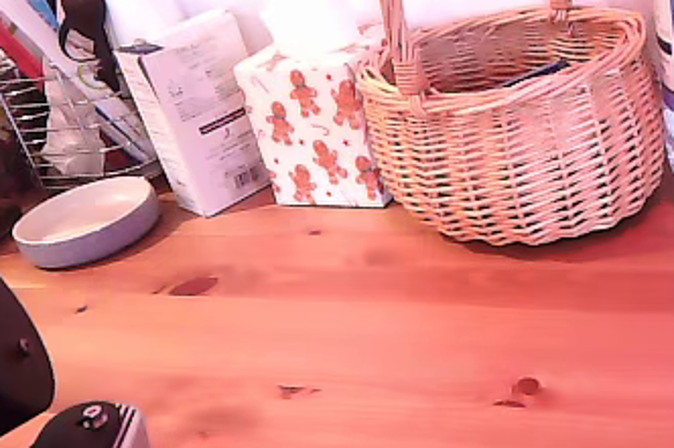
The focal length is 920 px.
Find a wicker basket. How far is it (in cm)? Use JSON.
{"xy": [541, 159], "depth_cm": 58.2}
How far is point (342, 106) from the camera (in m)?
0.712
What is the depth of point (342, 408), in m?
0.531
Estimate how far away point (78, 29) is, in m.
0.804
